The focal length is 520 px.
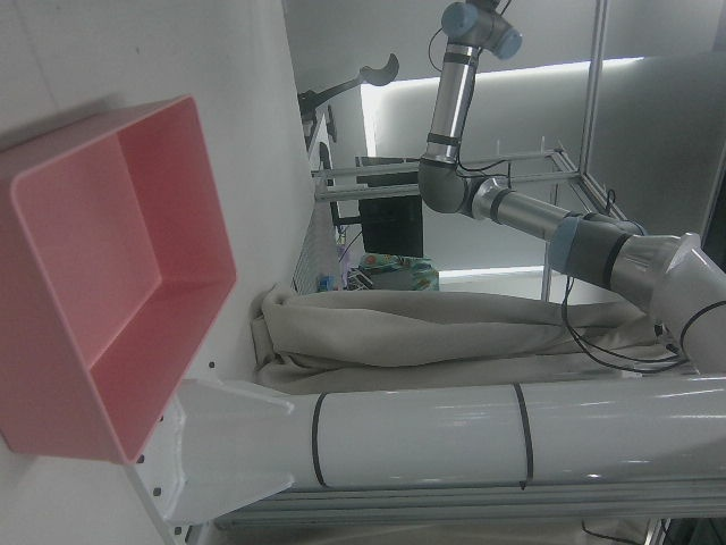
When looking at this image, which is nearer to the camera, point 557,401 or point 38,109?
point 38,109

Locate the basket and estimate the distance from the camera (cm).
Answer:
(115, 284), 58.6 cm

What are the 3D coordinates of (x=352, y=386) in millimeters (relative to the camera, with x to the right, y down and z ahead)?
(-27, 232, 1039)

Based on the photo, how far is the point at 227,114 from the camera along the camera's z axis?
100.3cm

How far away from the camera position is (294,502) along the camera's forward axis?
81.5cm

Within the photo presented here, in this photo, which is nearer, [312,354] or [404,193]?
[312,354]

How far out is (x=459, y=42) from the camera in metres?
1.209

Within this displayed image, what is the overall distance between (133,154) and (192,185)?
0.074 meters

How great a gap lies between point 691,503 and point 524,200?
28.93 inches

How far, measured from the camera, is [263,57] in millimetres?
1300

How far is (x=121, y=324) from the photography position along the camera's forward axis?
0.594 m

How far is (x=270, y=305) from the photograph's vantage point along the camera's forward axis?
1039mm

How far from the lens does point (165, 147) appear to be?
61.1cm

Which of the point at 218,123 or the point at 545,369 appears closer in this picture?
the point at 218,123

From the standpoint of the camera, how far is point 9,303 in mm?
345

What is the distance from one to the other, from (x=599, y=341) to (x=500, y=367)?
0.204m

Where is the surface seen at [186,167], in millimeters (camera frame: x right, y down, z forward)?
(-213, -122, 622)

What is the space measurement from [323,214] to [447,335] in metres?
1.073
